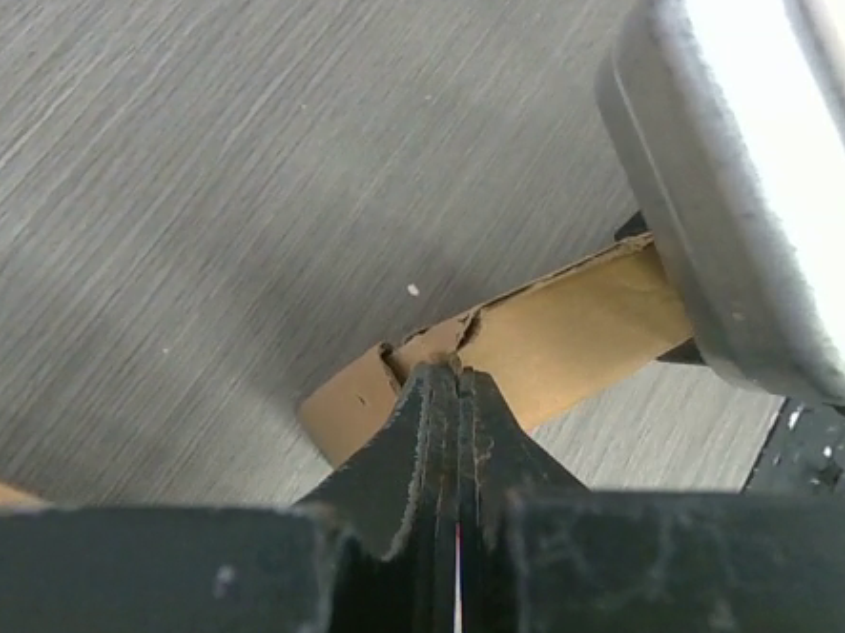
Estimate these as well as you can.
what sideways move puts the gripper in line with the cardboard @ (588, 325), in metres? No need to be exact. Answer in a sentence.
The horizontal offset in the image from the tool tip to the cardboard @ (588, 325) is 0.03 m right.
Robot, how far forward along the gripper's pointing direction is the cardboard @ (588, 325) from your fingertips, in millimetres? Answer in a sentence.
The remaining forward travel before the fingers are even with the cardboard @ (588, 325) is 25 mm.
